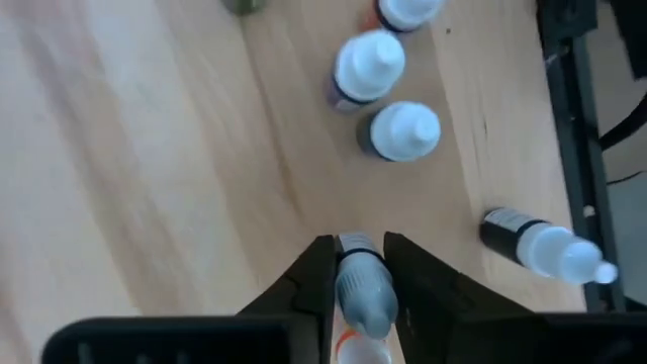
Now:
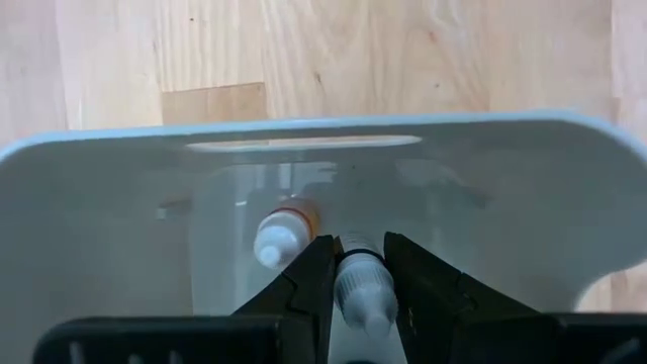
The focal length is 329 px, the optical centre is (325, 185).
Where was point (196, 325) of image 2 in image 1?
on the gripper
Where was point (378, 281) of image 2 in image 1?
moved
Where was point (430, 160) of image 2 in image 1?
out of view
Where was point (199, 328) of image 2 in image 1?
on the gripper
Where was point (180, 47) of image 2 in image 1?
out of view
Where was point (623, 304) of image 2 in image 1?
out of view
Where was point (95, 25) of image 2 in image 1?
out of view
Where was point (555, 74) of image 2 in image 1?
out of view
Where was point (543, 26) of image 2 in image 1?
out of view
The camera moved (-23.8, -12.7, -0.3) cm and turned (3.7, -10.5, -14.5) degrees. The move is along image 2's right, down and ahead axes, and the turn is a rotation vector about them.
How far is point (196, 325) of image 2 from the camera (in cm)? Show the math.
In image 1: it moves with the camera, so can't triangulate
Depth ~ 3.5 cm
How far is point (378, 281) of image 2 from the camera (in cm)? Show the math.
In image 1: it moved, so can't triangulate
Depth ~ 8.2 cm
